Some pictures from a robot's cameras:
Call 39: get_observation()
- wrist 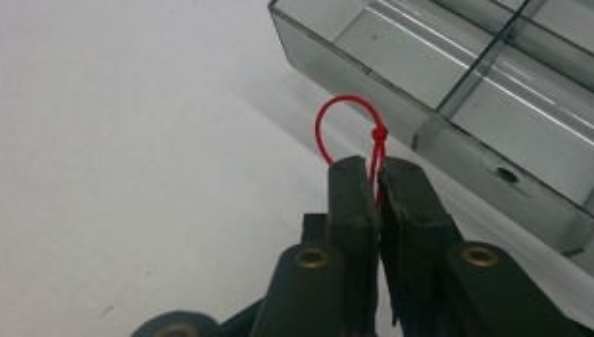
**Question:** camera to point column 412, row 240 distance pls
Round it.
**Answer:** Somewhere near 7 cm.

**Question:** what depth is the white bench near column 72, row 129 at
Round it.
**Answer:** 19 cm from the camera.

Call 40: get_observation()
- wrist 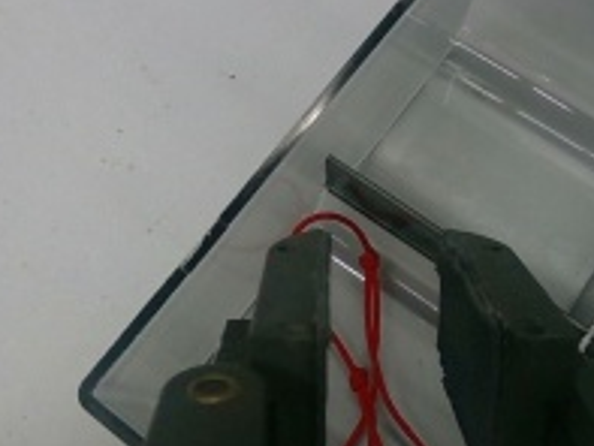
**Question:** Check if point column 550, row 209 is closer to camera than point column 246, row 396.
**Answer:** No.

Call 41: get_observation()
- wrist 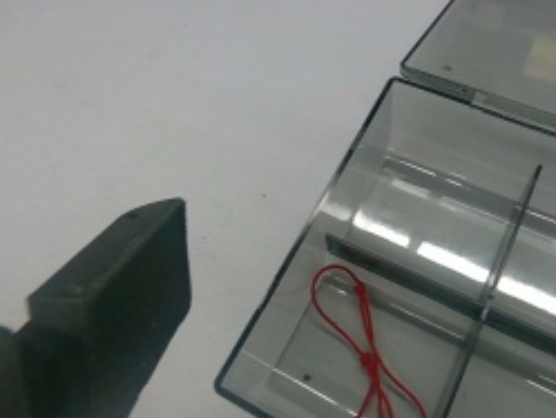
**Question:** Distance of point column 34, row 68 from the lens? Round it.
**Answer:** Depth: 28 cm.

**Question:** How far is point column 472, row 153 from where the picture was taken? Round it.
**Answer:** Around 20 cm.

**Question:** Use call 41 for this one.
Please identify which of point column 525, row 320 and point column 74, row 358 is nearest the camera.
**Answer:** Point column 74, row 358, by the look of it.

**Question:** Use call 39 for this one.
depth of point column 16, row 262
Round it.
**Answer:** 17 cm from the camera.

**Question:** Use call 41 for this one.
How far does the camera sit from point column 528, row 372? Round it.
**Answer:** Estimated at 16 cm.

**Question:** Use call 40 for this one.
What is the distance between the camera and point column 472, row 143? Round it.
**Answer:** 15 cm, roughly.

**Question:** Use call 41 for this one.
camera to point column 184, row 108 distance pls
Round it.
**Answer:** Its depth is about 24 cm.

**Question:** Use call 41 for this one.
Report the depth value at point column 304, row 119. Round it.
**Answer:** Depth: 23 cm.

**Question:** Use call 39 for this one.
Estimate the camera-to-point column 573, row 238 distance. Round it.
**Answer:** Roughly 11 cm.

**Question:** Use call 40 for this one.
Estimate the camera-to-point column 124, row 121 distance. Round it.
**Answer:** 17 cm from the camera.

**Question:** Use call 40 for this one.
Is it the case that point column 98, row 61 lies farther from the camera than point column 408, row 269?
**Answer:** Yes.

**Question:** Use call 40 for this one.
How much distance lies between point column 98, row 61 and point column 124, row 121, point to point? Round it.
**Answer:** They're about 2 cm apart.

